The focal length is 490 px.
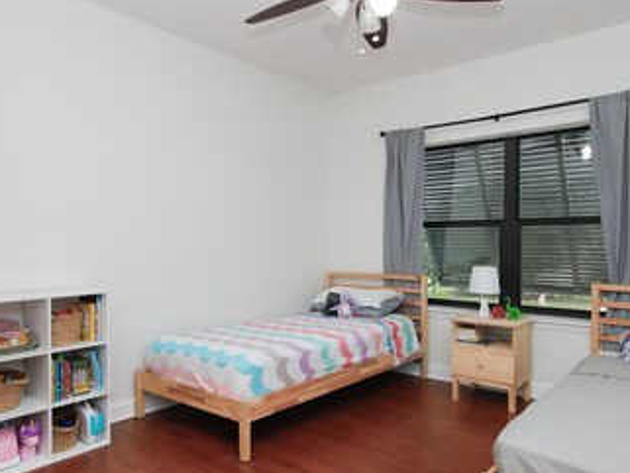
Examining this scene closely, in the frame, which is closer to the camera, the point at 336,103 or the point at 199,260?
the point at 199,260

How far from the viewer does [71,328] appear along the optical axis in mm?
2901

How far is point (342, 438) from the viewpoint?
300 cm

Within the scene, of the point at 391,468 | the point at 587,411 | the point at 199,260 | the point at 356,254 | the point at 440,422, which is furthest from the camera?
the point at 356,254

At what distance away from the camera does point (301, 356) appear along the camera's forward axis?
302 cm

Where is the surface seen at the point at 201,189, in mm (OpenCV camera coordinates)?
(-891, -362, 3926)

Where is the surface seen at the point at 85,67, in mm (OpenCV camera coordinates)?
(-1472, -1079, 3264)

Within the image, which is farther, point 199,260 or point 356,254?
point 356,254

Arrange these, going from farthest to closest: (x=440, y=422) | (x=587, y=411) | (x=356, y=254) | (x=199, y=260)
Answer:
(x=356, y=254)
(x=199, y=260)
(x=440, y=422)
(x=587, y=411)

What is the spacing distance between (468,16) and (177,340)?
292 centimetres

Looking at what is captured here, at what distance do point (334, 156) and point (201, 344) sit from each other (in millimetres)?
2672

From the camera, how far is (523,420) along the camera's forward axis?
2.00 meters

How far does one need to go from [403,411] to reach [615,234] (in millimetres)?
1958

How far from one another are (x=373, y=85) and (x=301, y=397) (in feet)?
10.3

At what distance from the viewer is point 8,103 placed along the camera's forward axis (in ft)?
9.63

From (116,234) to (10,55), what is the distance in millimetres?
1194

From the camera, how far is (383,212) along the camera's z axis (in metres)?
4.68

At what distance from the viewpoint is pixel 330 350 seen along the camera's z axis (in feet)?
10.6

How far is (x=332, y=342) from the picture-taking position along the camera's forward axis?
3.28 m

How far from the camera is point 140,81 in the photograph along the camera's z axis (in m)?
3.55

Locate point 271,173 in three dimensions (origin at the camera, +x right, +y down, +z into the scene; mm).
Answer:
(-382, -563, 4516)

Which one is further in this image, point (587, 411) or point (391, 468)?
point (391, 468)

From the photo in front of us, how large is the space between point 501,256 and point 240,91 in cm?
263
